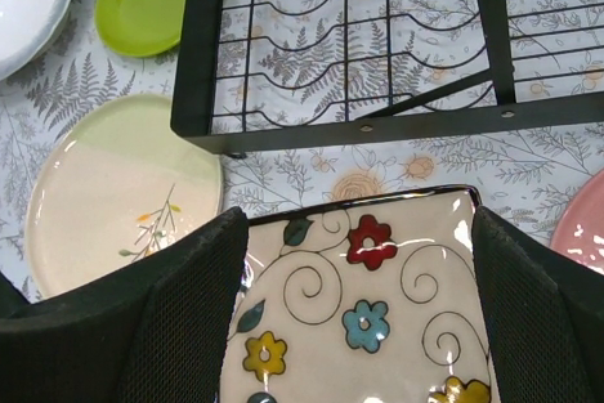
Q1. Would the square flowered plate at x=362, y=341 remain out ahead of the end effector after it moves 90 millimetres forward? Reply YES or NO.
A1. NO

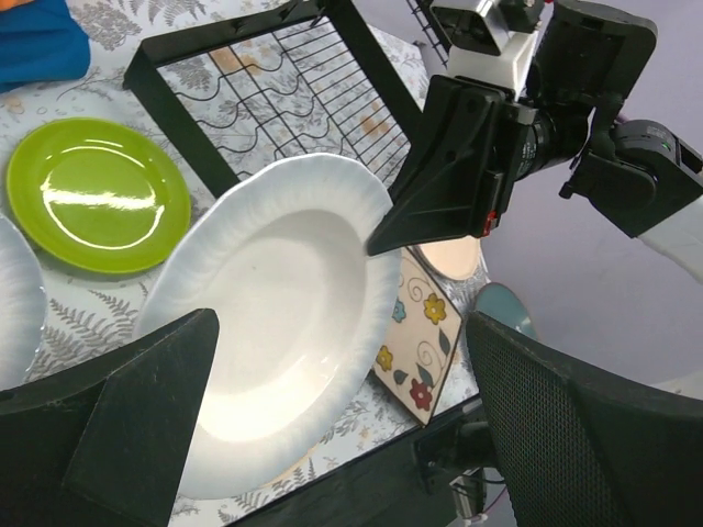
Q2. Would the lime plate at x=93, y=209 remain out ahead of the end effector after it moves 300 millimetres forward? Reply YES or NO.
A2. NO

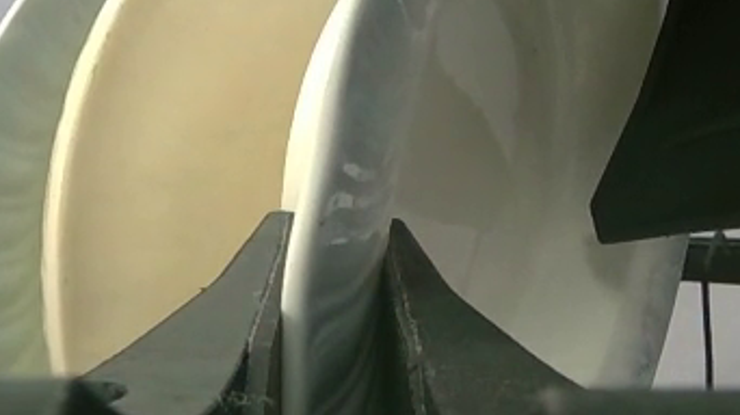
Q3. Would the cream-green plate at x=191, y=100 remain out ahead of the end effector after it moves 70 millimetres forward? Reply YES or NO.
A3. NO

